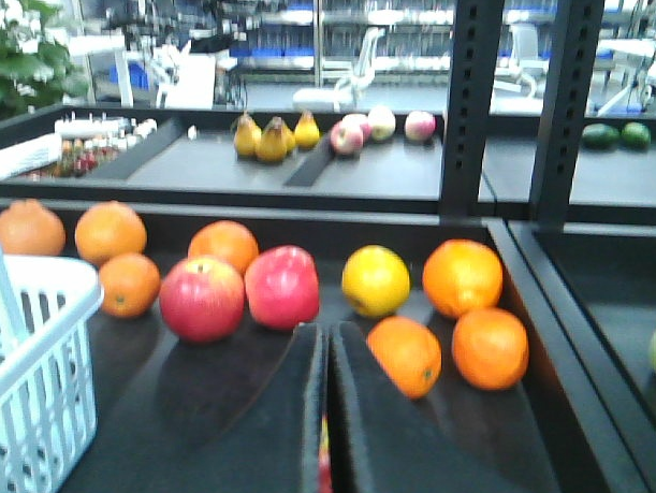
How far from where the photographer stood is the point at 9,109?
6.972 ft

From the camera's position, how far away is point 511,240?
71.3cm

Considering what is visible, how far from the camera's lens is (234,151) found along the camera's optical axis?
1349 mm

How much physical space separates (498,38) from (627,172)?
66.1cm

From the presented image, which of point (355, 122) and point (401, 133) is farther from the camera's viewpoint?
point (401, 133)

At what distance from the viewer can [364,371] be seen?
0.10 m

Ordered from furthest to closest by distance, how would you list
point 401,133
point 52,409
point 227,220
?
point 401,133 → point 227,220 → point 52,409

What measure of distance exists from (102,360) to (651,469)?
50.8 cm

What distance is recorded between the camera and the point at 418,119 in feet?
4.57

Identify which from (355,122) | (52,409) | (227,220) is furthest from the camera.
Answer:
(355,122)

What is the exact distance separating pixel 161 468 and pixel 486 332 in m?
0.31

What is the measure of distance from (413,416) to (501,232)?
688 mm

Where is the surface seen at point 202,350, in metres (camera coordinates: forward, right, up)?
(0.599, -0.140, -0.116)

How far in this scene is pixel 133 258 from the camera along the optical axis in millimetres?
657

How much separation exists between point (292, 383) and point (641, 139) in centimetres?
150.9

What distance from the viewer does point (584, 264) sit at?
0.75m

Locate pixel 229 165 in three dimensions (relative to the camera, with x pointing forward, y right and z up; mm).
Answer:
(1245, -231, 189)

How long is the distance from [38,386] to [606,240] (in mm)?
688

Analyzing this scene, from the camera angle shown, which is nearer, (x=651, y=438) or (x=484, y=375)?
(x=651, y=438)

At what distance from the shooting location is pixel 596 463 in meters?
0.38

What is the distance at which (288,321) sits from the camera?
0.60 meters

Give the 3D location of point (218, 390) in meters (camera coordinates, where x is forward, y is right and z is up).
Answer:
(0.537, -0.109, -0.143)

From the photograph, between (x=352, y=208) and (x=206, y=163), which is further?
(x=206, y=163)
